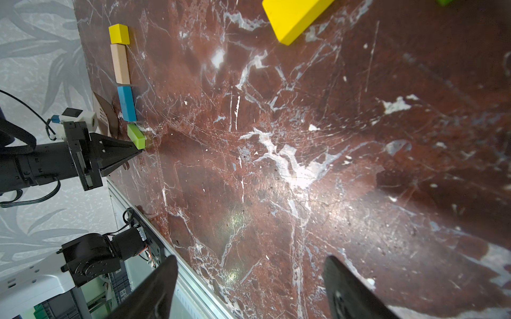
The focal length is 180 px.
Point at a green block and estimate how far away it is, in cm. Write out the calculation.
Pixel: (137, 137)
Endpoints: (128, 124), (145, 148)
Span in pixels = √((145 - 128)² + (148 - 124)²) = 29 px
True span ≈ 5.5 cm
Depth = focal length × true span / span in pixels = 180 × 5.5 / 29 = 34.1 cm
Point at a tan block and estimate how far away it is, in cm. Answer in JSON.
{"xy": [119, 58], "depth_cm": 31.2}
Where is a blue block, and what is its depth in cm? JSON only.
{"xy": [125, 90], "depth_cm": 33.1}
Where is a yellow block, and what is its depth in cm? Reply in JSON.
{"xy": [119, 36], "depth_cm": 29.1}
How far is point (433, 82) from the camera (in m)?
0.094
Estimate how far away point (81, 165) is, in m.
0.287
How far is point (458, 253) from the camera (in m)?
0.102
